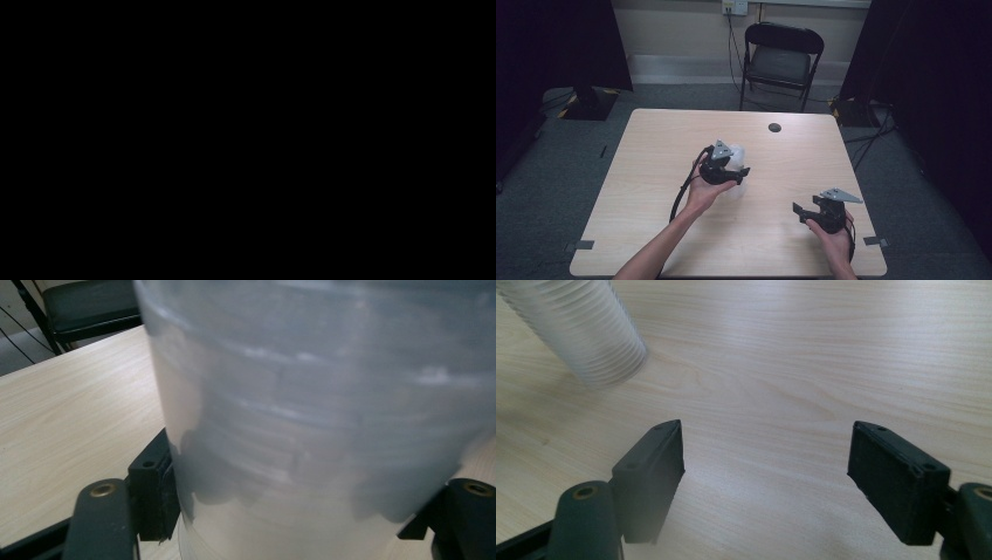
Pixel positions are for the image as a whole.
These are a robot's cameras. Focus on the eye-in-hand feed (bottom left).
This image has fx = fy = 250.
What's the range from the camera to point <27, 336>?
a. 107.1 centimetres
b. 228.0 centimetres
a. 107.1 centimetres
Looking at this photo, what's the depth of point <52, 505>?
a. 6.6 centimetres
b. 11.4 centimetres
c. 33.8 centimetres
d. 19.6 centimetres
d. 19.6 centimetres
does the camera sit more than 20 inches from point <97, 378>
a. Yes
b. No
b. No
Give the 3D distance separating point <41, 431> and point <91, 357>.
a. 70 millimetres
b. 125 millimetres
b. 125 millimetres
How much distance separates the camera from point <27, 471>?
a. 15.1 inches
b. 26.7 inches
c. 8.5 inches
c. 8.5 inches
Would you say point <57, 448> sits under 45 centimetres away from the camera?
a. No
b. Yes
b. Yes
